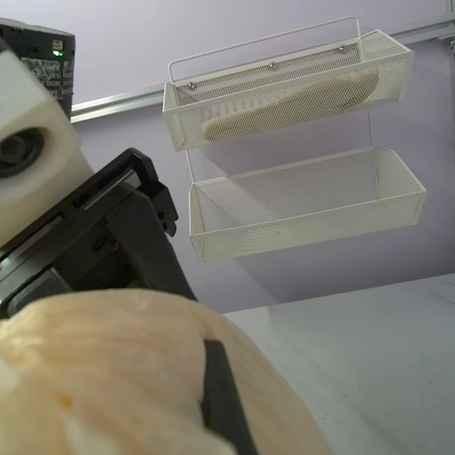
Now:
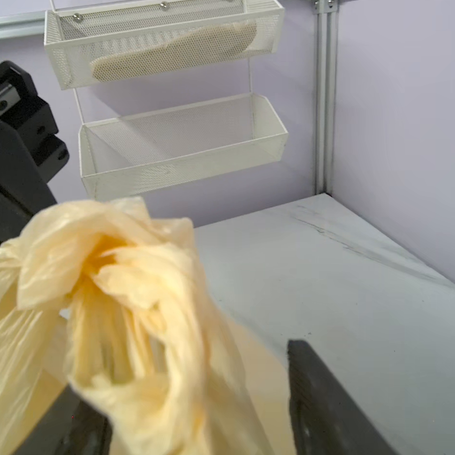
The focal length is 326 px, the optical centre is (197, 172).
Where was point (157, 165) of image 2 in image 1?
[267, 226]
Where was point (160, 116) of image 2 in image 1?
[269, 175]
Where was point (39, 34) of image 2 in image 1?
[160, 103]
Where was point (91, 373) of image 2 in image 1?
moved
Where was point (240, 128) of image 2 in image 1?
[361, 186]
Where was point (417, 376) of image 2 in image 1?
out of view
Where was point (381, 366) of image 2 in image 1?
out of view
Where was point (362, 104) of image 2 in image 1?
out of view
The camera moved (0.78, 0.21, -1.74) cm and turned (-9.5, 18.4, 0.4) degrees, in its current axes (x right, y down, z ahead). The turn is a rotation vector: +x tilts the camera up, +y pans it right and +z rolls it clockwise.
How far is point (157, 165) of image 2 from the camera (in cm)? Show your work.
In image 1: (267, 226)
Lens distortion: small
With the camera's turn undone = (267, 226) rotated by (9.5, -18.4, -0.4) degrees = (161, 170)
Disparity in y = 170 - 165 = 5 px, too small to triangulate
Estimated depth: about 48.7 cm
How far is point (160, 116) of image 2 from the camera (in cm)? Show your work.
In image 1: (269, 175)
Lens distortion: small
With the camera's turn undone = (269, 175) rotated by (9.5, -18.4, -0.4) degrees = (163, 120)
Disparity in y = 120 - 116 = 4 px, too small to triangulate
Estimated depth: about 60.0 cm
